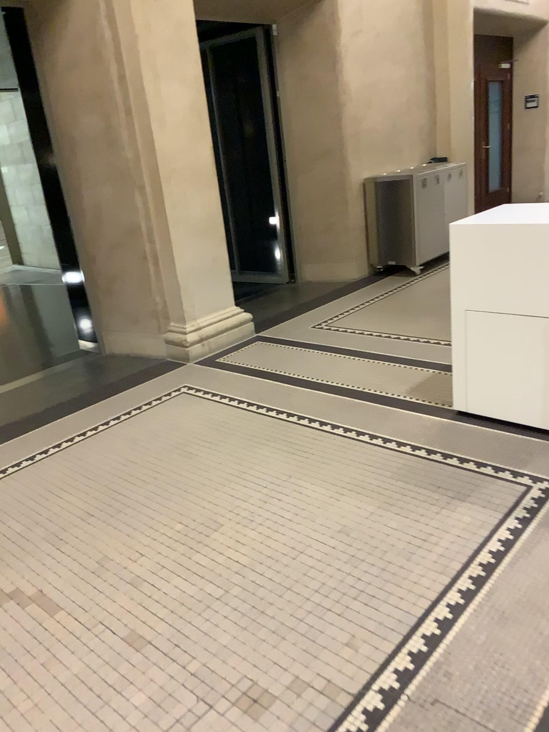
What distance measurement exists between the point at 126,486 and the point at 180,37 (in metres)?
2.98

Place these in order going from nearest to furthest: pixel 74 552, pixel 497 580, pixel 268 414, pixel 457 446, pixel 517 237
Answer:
pixel 497 580, pixel 74 552, pixel 517 237, pixel 457 446, pixel 268 414

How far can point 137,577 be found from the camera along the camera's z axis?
2.26m

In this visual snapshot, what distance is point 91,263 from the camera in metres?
4.68

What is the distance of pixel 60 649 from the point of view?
197 cm

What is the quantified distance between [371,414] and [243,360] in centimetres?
134

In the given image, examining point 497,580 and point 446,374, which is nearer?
point 497,580

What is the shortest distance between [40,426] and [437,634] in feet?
8.85

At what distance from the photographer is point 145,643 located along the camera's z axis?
1.94m

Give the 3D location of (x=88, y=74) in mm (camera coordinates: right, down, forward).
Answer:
(-1254, -1927, 4145)

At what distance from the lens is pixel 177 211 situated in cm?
440

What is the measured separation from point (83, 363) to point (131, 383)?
30.3 inches

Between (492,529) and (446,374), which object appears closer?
(492,529)

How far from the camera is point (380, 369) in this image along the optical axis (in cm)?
395

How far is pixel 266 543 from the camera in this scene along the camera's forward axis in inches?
93.0

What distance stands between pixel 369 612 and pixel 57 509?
1541mm

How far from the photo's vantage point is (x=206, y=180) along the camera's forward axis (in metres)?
4.51

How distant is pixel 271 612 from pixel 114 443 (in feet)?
5.47

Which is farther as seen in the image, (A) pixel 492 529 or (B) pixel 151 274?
(B) pixel 151 274

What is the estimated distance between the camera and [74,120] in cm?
433

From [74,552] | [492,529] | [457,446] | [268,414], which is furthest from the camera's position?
[268,414]

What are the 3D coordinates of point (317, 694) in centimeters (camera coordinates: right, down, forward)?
(12, 93, 169)

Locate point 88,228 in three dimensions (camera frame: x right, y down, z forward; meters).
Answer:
(-1.39, -0.97, 4.58)
